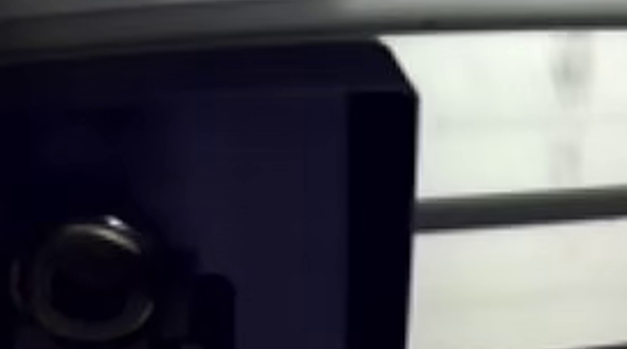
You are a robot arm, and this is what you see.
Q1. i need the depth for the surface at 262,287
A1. 208 mm.

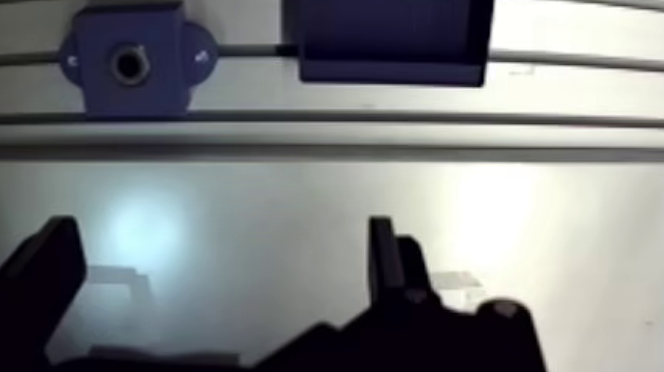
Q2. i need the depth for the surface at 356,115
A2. 440 mm.

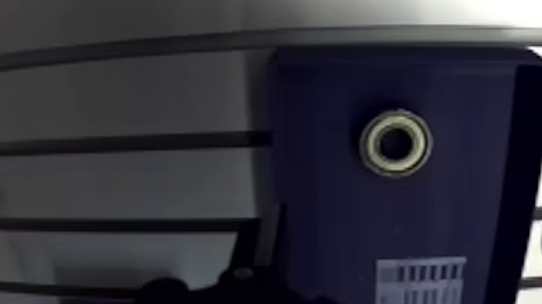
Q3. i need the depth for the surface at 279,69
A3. 247 mm.

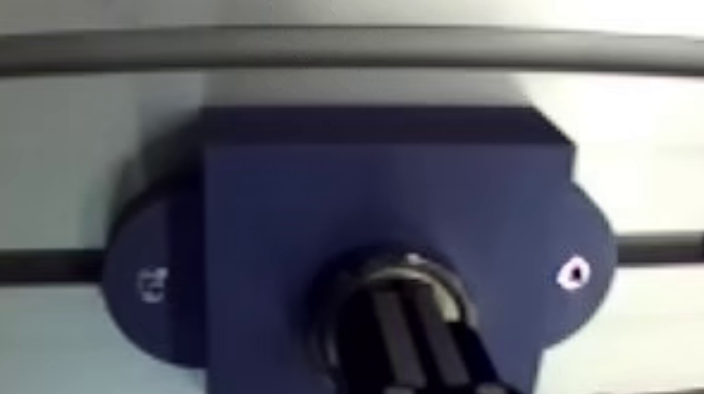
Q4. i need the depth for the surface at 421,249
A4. 185 mm.

